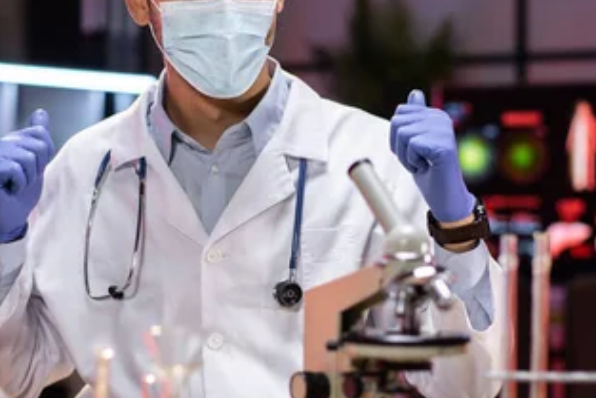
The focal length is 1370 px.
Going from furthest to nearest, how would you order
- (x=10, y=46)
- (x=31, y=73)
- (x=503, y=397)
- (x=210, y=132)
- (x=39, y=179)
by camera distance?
(x=10, y=46) > (x=31, y=73) > (x=210, y=132) > (x=39, y=179) > (x=503, y=397)

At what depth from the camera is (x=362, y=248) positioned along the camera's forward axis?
2.32 metres

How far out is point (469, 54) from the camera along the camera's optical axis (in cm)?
610

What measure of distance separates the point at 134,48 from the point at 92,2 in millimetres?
270

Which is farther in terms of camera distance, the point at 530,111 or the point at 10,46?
the point at 10,46

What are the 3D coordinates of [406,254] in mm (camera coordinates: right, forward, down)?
(113, 1424, 58)

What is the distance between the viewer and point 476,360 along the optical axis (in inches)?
78.2

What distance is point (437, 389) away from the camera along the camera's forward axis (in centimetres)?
207

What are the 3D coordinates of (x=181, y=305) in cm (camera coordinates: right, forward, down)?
(-19, 227, 18)

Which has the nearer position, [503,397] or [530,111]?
[503,397]

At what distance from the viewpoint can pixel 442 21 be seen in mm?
6114

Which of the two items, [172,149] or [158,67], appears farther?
[158,67]

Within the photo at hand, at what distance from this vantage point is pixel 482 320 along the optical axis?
6.58 feet

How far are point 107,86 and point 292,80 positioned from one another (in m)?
3.03

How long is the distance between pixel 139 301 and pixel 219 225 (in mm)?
186

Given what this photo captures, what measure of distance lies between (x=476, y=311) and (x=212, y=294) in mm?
471

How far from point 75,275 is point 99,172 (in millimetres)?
188

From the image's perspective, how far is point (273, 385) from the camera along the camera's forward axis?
7.25 ft

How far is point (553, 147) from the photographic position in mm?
5192

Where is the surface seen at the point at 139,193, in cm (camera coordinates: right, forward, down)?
(-27, 233, -1)

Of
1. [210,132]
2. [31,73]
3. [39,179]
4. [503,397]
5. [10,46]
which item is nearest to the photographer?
[503,397]

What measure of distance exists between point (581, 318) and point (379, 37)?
2.44 metres

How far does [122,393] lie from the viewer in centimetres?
222
